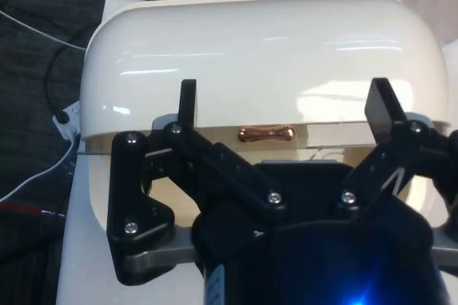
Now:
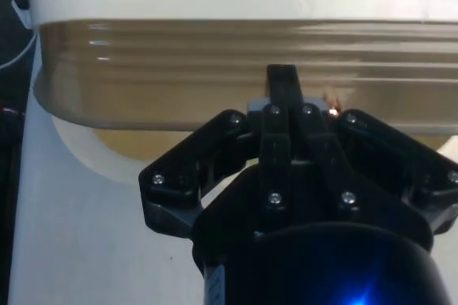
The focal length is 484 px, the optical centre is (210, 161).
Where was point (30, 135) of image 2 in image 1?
[71, 223]
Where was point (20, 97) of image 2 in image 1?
[57, 201]
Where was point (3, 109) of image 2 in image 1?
[41, 211]
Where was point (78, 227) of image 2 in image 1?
[109, 301]
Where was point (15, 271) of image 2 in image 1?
out of view
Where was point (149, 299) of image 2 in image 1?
out of view
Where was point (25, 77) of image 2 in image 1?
[62, 182]
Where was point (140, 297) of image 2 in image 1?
out of view
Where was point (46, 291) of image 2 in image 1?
out of view
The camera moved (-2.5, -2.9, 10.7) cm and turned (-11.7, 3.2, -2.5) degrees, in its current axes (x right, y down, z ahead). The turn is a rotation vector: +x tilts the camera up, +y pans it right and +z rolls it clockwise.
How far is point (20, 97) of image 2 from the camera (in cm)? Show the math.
In image 1: (57, 201)
Lens distortion: small
Corrected for the turn = (57, 201) rotated by (11.7, -3.2, 2.5) degrees = (26, 94)
Shift in x = 26 - 20 = 6 px, too small to triangulate
Depth by eye ~ 135.4 cm
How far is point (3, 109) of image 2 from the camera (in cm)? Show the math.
In image 1: (41, 211)
Lens distortion: small
Corrected for the turn = (41, 211) rotated by (11.7, -3.2, 2.5) degrees = (10, 104)
Shift in x = 10 - 3 = 7 px, too small to triangulate
Depth by eye ~ 136.5 cm
